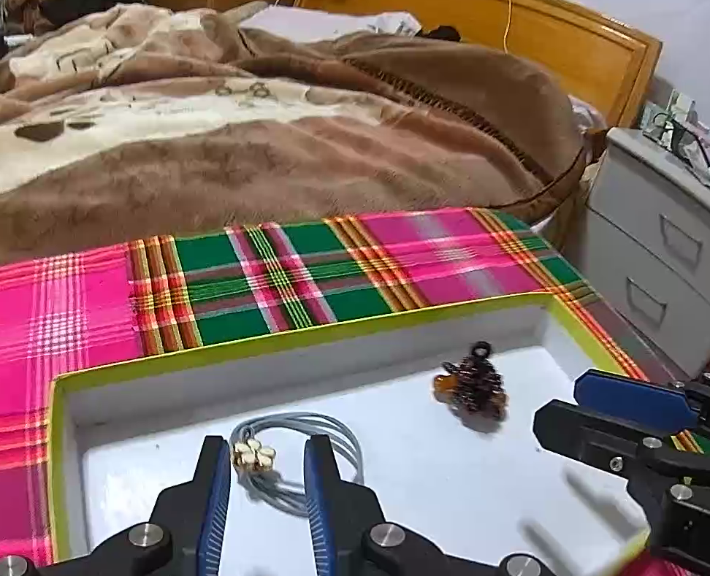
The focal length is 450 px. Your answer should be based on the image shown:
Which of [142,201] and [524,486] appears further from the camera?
[142,201]

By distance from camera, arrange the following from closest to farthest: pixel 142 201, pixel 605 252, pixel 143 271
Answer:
pixel 143 271
pixel 142 201
pixel 605 252

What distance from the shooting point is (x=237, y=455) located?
16.6 centimetres

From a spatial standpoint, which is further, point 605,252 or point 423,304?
point 605,252

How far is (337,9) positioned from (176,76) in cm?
109.3

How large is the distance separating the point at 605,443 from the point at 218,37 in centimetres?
122.1

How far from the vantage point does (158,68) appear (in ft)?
2.594

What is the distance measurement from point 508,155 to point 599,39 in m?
0.668

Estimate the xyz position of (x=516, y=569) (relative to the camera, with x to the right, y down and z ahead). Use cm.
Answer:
(3.2, 4.9, 6.7)

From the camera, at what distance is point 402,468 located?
18.6 centimetres

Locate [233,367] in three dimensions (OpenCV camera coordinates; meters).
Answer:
(-0.051, 0.034, 0.183)

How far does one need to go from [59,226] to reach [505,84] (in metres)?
0.776

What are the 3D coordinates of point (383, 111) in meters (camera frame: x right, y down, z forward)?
(0.064, -0.331, 0.799)

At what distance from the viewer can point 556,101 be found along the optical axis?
73.5 centimetres

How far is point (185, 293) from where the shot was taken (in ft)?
0.802

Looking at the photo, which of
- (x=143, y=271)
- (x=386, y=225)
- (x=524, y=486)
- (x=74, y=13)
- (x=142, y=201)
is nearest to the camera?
(x=524, y=486)

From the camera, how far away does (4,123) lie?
1.758ft

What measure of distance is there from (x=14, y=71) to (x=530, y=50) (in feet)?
4.411

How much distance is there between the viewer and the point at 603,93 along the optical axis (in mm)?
986

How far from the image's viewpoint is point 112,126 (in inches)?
21.34

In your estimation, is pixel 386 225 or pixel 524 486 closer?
pixel 524 486

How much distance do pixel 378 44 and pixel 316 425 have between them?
948mm

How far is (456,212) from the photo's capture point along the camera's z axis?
0.400 meters
